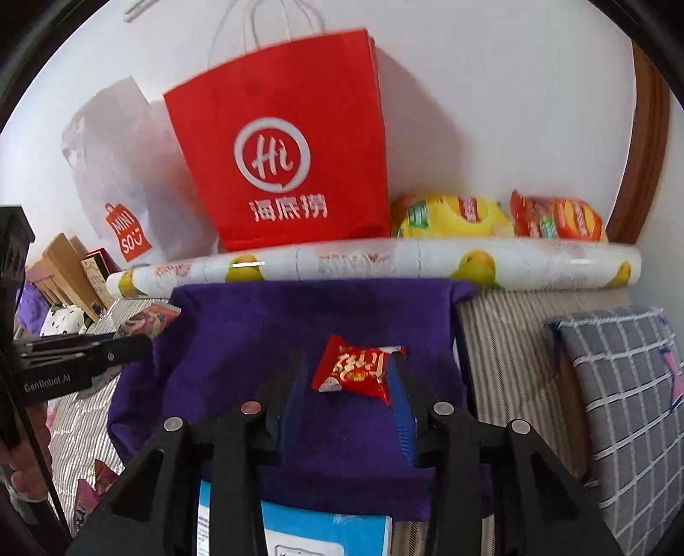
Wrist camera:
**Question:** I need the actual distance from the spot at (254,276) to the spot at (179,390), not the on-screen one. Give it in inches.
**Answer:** They're about 6.0 inches apart.

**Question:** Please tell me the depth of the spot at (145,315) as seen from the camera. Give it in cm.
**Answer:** Looks like 16.6 centimeters.

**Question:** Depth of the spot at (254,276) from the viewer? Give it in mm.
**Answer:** Estimated at 276 millimeters.

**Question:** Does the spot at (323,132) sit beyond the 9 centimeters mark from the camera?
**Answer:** yes

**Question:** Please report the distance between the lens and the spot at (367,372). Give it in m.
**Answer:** Looks like 0.201 meters.

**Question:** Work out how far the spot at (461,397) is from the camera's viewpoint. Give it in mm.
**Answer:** Around 170 millimeters.

